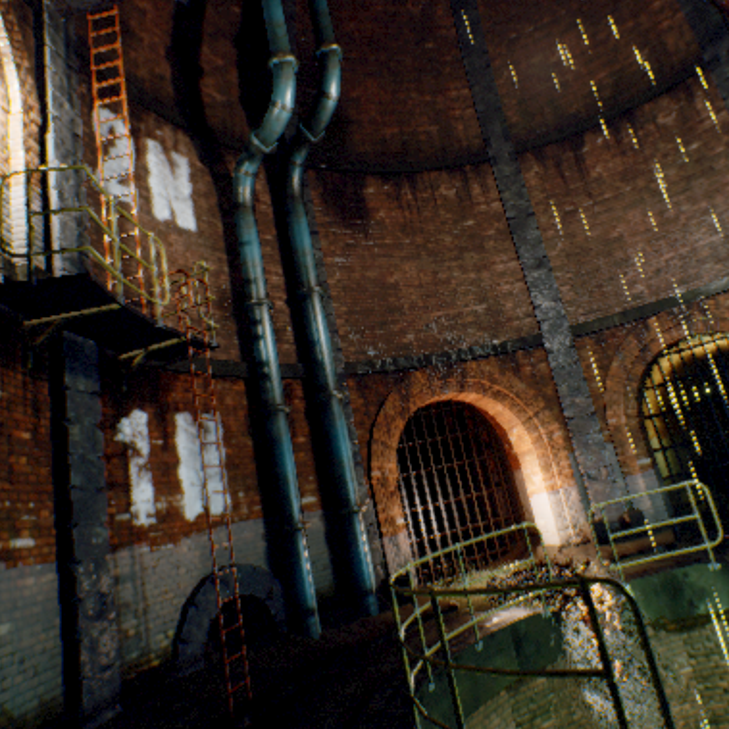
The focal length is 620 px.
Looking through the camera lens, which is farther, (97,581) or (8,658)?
(97,581)

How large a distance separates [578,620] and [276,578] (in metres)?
4.93

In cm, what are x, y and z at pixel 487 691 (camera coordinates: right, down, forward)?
(166, 422, 834)

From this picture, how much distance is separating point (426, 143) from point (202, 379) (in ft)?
28.3

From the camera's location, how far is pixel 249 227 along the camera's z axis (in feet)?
39.0

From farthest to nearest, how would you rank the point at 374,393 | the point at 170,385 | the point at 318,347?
the point at 374,393, the point at 318,347, the point at 170,385

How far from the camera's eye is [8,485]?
21.9 ft

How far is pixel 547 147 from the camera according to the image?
14842mm

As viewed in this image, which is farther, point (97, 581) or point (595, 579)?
point (97, 581)

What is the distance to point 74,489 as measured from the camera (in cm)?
746

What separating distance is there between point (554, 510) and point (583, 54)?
11.2m

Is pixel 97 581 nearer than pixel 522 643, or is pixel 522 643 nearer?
pixel 97 581

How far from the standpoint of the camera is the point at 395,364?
13.4 meters

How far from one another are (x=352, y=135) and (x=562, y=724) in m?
12.7

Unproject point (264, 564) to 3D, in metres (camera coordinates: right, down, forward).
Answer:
(-1.55, 3.20, 10.65)

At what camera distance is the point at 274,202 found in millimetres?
13286

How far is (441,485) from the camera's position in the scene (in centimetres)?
2195

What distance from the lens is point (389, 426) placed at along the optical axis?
13.0 m

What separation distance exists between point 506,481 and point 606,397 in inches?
166

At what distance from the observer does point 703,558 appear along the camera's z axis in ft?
32.7

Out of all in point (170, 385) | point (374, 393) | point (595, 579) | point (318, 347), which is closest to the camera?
point (595, 579)

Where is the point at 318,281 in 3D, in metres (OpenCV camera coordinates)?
(-0.89, -1.75, 12.73)

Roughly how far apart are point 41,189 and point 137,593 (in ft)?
17.2
